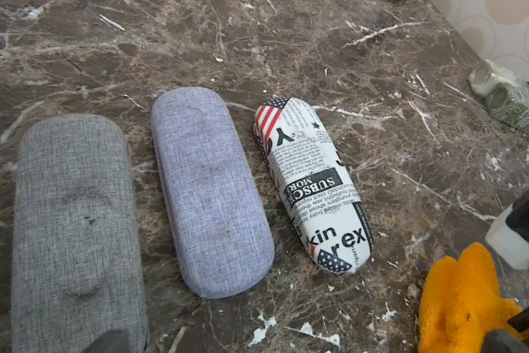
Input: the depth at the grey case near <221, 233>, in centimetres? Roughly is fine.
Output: 23 cm.
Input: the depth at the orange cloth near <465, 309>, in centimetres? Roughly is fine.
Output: 26 cm.
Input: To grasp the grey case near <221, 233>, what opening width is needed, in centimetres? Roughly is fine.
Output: 6 cm.
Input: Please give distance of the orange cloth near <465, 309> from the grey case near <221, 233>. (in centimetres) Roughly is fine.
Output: 19 cm.
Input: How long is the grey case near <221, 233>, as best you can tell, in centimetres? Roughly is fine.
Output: 15 cm.
